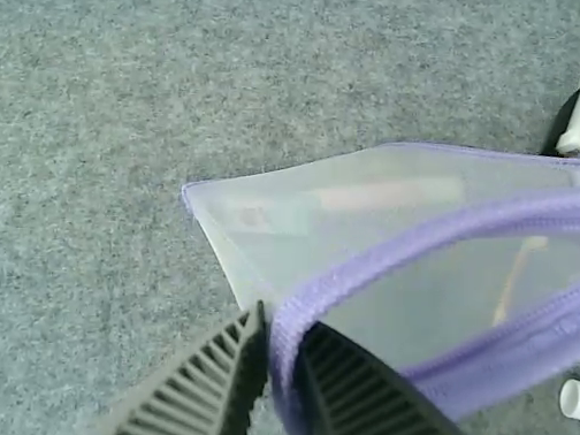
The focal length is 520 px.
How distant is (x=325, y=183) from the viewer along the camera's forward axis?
1.002ft

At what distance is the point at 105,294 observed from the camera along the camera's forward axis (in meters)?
0.295

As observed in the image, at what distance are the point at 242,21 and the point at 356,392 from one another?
12.05 inches

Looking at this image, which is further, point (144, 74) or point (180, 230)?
point (144, 74)

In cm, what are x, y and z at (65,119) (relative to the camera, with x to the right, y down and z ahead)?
(-13.9, -6.1, 32.9)

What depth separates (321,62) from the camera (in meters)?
0.342

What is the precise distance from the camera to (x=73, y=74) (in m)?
0.339

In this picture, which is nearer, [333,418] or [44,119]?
[333,418]

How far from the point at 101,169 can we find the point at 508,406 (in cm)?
26.9

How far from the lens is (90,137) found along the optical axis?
32.6 cm

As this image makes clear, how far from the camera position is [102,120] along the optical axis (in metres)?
0.329

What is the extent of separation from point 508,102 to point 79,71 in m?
0.274

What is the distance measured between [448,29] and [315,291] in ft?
0.960

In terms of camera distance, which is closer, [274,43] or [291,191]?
[291,191]

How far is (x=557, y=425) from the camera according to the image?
27.1 cm

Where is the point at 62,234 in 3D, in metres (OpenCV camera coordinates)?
(-0.131, 0.010, 0.306)

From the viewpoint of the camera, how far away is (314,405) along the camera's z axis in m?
0.100

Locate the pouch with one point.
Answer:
[402, 246]
